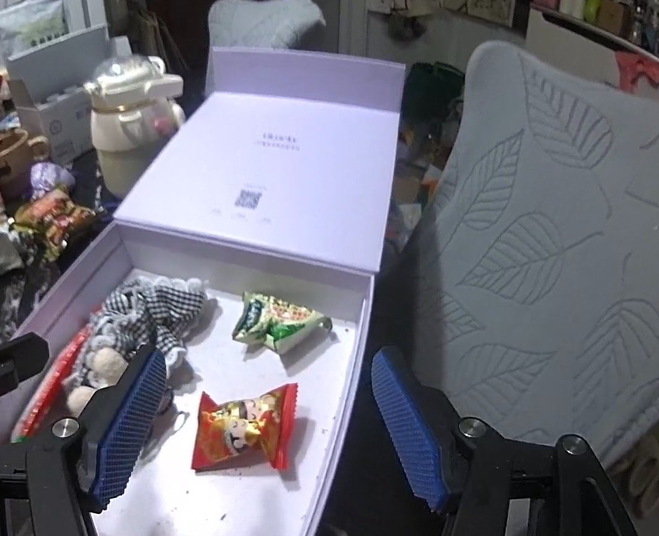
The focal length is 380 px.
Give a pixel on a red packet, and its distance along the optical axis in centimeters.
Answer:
[246,426], 19.5 centimeters

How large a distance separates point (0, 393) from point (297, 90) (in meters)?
0.397

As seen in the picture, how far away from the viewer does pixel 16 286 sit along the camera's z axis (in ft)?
0.930

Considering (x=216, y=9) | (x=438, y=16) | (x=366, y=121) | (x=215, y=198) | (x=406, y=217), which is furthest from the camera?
(x=438, y=16)

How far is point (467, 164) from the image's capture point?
427 millimetres

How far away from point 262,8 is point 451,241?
519 mm

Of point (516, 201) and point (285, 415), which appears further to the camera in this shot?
point (516, 201)

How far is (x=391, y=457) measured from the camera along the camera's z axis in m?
0.226

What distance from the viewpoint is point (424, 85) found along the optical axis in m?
1.705

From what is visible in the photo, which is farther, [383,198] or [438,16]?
[438,16]

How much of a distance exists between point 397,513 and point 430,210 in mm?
372

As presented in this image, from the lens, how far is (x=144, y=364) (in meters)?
0.096

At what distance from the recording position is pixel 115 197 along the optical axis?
1.312ft

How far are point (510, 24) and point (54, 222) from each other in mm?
2460

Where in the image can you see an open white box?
[338,383]

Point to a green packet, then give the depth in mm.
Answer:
(280, 322), 270 mm

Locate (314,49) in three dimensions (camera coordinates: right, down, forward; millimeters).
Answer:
(-10, -257, 394)

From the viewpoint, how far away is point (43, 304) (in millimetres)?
212

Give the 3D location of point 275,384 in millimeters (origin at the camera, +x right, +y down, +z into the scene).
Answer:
(-36, 82, 254)

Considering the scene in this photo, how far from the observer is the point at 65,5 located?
0.433 m
